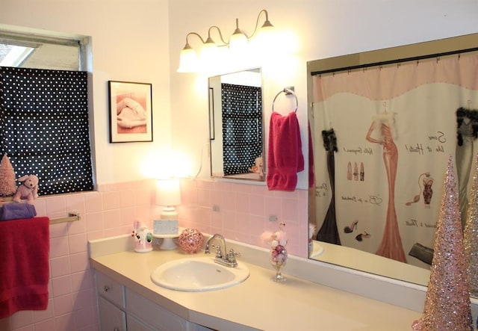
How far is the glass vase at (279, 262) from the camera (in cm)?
193.0
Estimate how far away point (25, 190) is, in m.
2.072
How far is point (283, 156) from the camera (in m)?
1.921
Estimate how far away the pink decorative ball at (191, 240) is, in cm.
240.8
